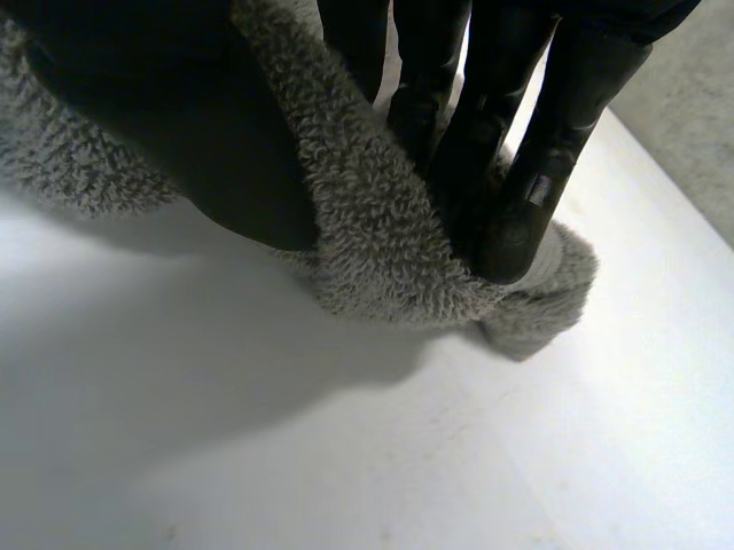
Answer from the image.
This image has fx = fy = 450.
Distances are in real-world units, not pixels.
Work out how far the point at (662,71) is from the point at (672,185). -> ~0.137 m.
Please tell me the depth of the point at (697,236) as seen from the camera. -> ~0.486 m.
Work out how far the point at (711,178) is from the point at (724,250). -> ~0.089 m.
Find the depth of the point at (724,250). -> ~0.503 m.
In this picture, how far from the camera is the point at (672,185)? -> ~0.539 m.
